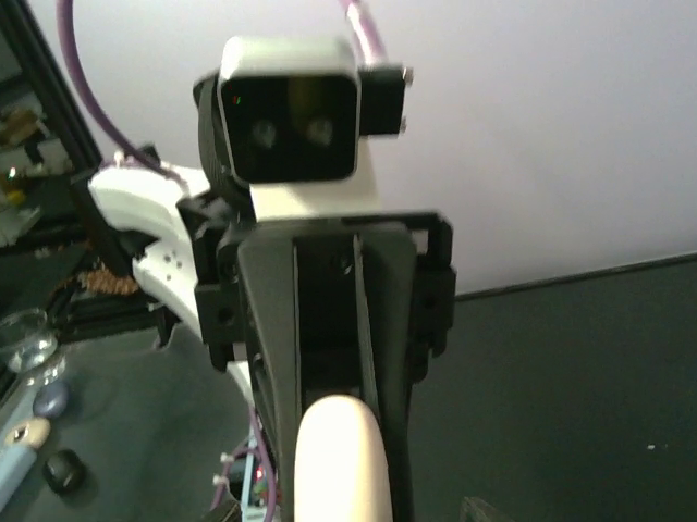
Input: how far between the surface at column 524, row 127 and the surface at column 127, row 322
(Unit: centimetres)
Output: 70.9
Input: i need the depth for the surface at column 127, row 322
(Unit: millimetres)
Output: 816
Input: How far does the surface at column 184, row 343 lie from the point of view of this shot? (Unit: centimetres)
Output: 74.6
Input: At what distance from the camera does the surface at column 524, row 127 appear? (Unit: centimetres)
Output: 63.9
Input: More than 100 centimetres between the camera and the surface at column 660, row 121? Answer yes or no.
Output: No
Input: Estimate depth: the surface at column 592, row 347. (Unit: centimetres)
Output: 60.7
